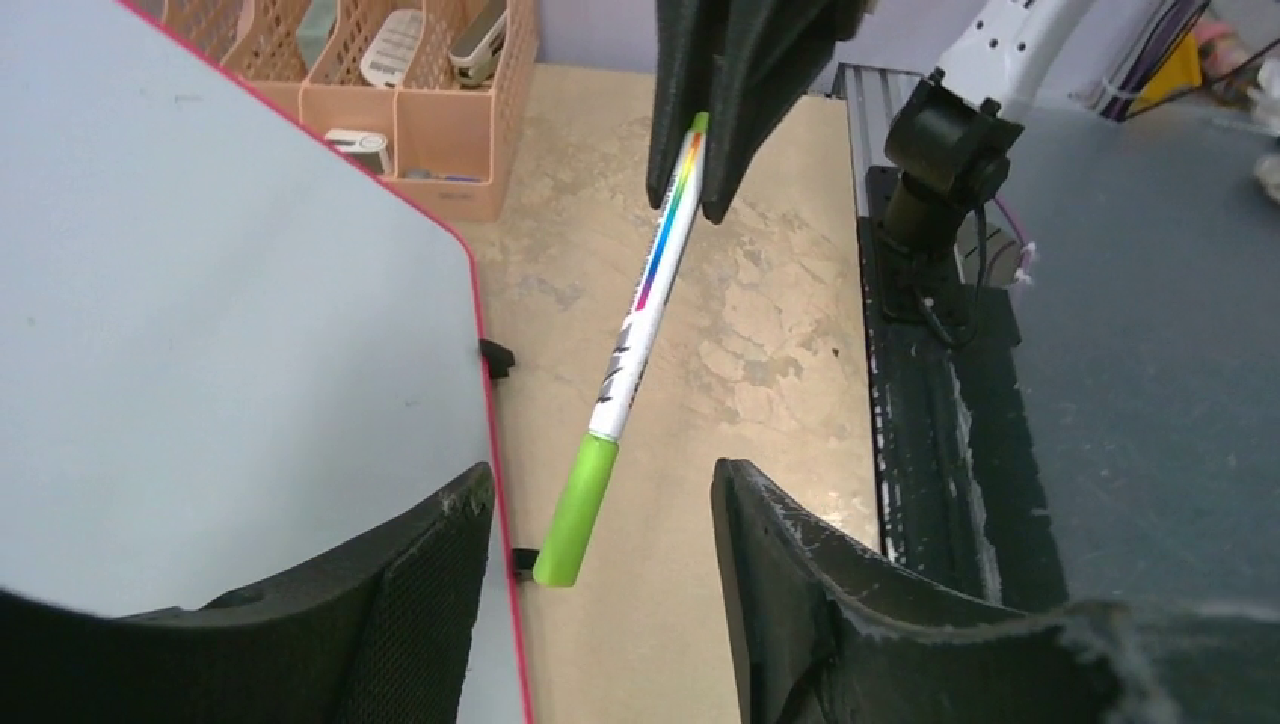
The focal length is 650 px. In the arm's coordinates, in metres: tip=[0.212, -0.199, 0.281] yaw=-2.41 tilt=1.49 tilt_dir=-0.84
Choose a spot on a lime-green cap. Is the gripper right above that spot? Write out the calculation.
Lime-green cap: at (562, 551)
Going straight down, the gripper lands at: (632, 709)
Error right in the picture: about -0.015 m
Error up in the picture: about -0.004 m
Picture right, in the arm's axes = (cos(yaw), sin(yaw)) = (cos(-2.41), sin(-2.41)) = (-0.744, -0.668)
Picture up, in the arm's axes = (-sin(yaw), cos(yaw)) = (0.668, -0.744)
Move = error right * picture right + error up * picture up = -0.015 * (-0.744, -0.668) + (-0.004) * (0.668, -0.744) = (0.008, 0.013) m
Goal = tip + move = (0.212, -0.199) + (0.008, 0.013) = (0.220, -0.186) m
Distance to move = sqrt(0.008^2 + 0.013^2) = 0.015 m
Lined up (within 0.02 m)? 0.015 < 0.02, so yes
